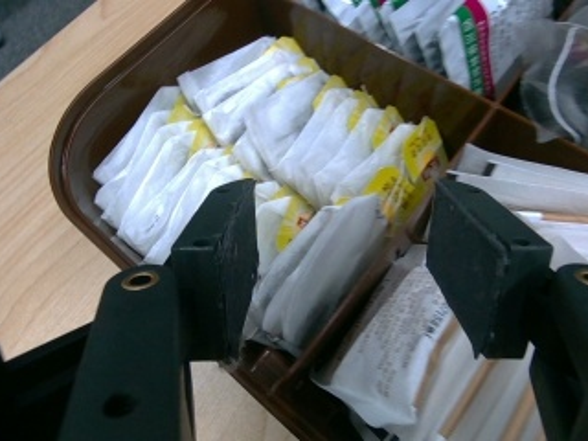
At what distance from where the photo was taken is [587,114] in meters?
0.13

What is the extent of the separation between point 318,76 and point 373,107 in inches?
1.17

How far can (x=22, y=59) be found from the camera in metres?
1.25

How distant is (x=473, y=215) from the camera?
0.08 m

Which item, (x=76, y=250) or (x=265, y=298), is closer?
(x=265, y=298)

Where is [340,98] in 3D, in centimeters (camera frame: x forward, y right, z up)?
(17.7, 2.1, 5.5)

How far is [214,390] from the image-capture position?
167mm

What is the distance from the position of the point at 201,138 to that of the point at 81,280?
0.296 feet

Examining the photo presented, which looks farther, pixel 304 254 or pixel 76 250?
pixel 76 250

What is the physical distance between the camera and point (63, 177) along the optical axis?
0.15m

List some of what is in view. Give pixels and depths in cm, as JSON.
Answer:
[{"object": "divider wall", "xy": [342, 322], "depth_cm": 13.0}]

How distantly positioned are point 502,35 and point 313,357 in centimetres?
14.1

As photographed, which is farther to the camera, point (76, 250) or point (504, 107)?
point (76, 250)

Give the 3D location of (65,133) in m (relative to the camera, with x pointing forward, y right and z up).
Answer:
(0.153, -0.085, 0.033)

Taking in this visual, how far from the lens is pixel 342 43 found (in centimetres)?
17.3

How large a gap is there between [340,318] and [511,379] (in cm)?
5.3

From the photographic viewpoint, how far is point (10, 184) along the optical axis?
0.23 m

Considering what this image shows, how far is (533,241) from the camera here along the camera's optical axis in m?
0.07
